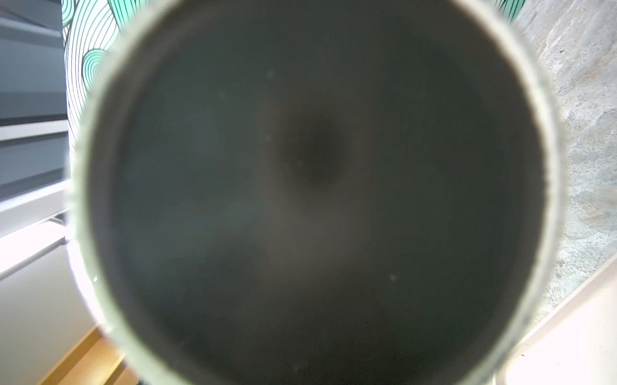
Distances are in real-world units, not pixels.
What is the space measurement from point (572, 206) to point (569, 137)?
8.8 cm

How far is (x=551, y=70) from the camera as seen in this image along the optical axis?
0.33m

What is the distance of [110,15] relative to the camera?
49.7cm

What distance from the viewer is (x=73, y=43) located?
518 millimetres

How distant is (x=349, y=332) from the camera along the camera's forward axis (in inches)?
2.89

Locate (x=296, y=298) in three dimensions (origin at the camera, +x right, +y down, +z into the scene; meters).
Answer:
(-0.006, 0.031, 0.065)

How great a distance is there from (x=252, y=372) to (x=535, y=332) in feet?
1.01

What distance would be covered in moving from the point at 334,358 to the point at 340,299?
14mm

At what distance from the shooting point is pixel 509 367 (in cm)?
24.5

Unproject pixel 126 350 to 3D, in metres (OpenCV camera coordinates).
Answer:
(-0.044, 0.035, 0.050)

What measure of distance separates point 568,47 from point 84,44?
95.1 cm

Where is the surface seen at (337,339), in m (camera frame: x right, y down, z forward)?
(0.006, 0.040, 0.061)

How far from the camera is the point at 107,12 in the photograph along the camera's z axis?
1.622 feet

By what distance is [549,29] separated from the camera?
1.157 ft

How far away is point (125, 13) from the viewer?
494 millimetres

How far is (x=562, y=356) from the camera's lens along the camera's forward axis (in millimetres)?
209
